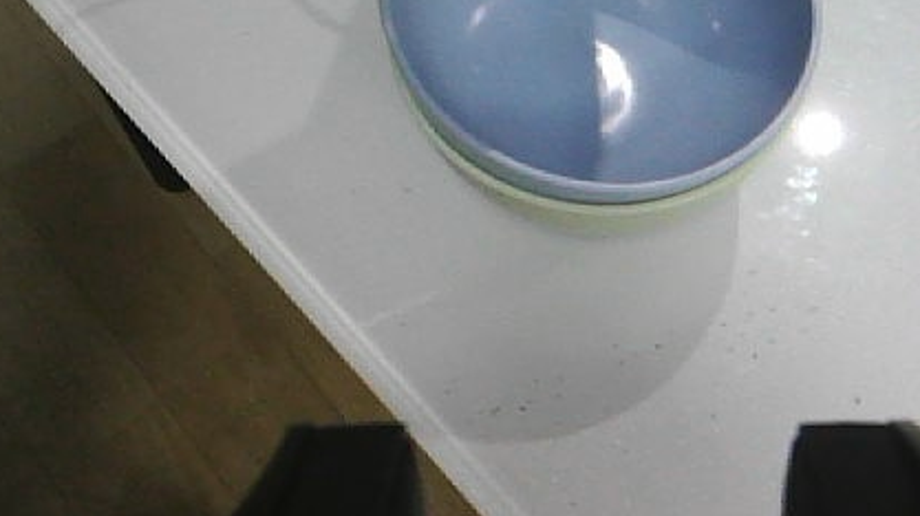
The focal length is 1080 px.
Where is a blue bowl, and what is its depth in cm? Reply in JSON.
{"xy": [594, 7], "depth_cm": 38.8}
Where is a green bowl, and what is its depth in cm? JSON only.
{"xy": [640, 208], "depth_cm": 31.9}
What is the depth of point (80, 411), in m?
1.119
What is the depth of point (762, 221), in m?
0.377
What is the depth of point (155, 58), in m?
0.400
